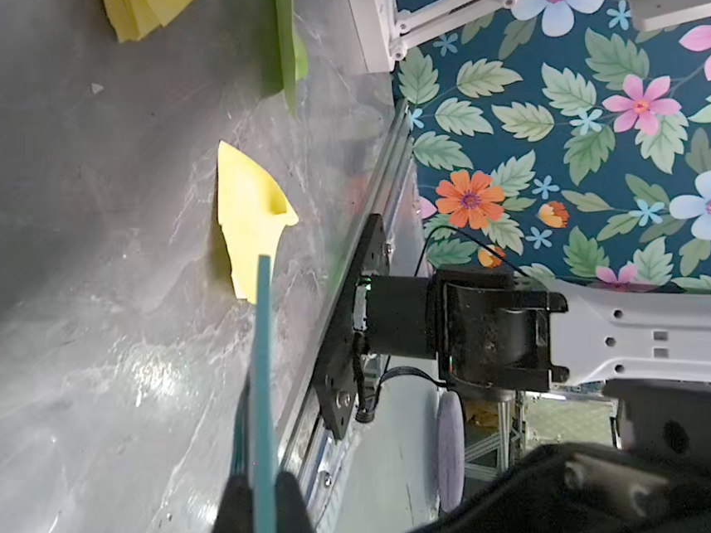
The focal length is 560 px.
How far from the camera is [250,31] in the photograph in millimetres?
295

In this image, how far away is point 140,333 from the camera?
217mm

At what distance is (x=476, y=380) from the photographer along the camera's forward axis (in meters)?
0.423

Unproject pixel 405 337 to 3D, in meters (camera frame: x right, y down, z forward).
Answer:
(0.035, 0.049, 0.460)

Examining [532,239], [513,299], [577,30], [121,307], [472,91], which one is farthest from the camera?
[532,239]

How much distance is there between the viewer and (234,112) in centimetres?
28.2

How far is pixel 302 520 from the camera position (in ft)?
0.267

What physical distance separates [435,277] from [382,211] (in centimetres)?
14.1

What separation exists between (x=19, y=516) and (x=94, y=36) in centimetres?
14.9

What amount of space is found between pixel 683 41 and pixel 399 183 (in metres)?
0.324

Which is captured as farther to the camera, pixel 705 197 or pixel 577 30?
pixel 705 197

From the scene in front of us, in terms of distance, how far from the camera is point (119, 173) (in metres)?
0.199

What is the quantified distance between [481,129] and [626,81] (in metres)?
0.162

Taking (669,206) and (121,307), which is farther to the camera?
(669,206)

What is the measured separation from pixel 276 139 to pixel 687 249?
2.068 feet

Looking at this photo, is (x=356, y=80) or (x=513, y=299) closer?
(x=513, y=299)

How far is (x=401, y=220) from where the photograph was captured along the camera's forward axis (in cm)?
67.1

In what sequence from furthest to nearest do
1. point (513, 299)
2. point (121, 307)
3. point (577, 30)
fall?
point (577, 30) > point (513, 299) > point (121, 307)

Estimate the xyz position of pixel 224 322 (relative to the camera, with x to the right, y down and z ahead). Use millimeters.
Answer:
(-68, 25, 282)

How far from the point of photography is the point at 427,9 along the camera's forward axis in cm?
52.0

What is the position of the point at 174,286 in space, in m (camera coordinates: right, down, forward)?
(-0.080, 0.008, 0.238)

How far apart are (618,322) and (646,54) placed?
358 mm

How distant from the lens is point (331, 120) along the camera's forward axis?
17.03 inches
